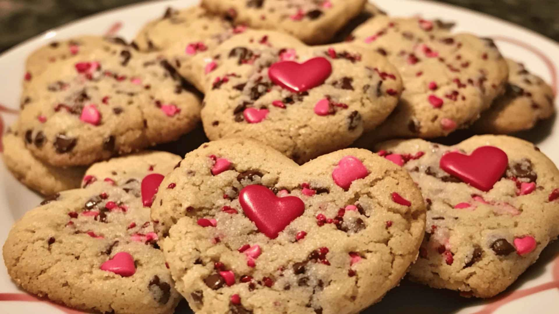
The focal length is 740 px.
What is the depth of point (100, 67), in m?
0.282
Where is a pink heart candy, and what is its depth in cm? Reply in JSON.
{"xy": [120, 265], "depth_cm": 22.2}
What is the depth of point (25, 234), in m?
0.231
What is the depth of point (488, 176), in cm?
23.9
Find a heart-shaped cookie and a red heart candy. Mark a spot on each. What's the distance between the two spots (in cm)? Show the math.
Heart-shaped cookie: pixel (292, 92), depth: about 25.1 cm
Red heart candy: pixel (477, 166), depth: about 24.2 cm
Difference in the image plane: about 6.5 cm
Depth difference = 25.1 - 24.2 = 0.9 cm
Total distance = sqrt(difference in the image plane^2 + depth difference^2) = sqrt(6.5^2 + 0.9^2) = 6.6 cm
